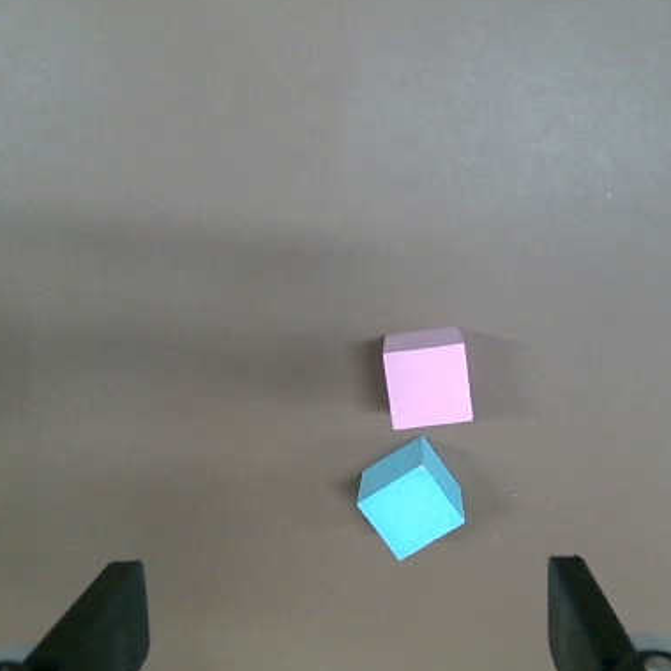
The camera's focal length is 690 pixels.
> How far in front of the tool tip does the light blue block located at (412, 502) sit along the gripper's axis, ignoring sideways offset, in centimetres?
34.6 cm
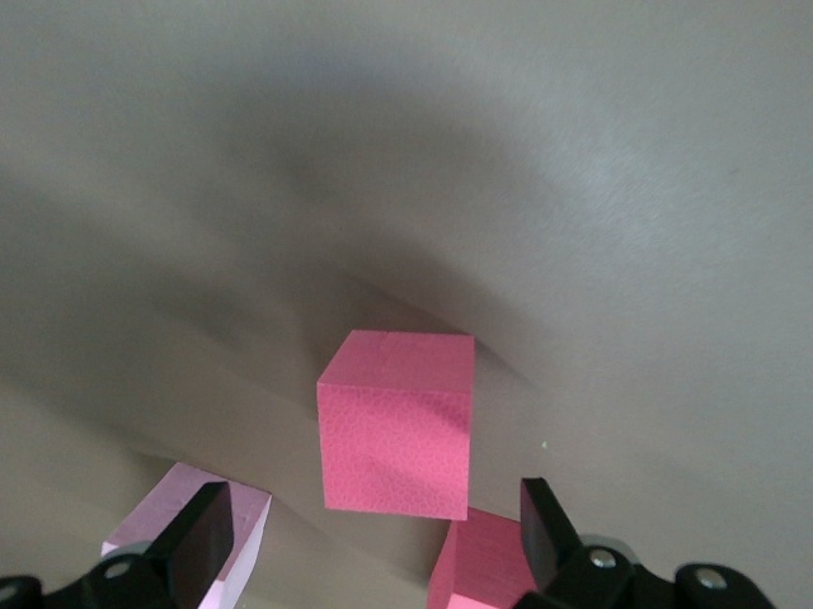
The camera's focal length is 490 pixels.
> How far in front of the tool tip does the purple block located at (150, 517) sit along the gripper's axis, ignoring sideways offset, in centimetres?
7.6 cm
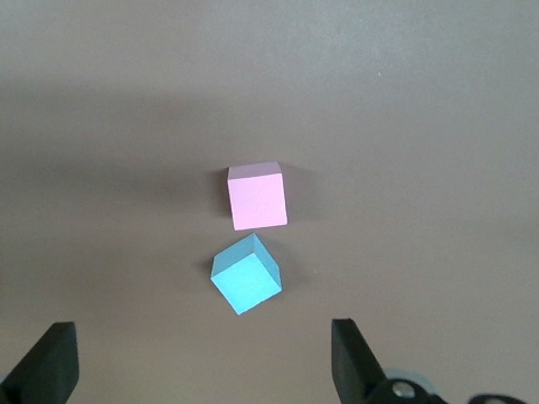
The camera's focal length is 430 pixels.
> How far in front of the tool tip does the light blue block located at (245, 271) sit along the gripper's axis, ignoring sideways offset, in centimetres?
32.7 cm
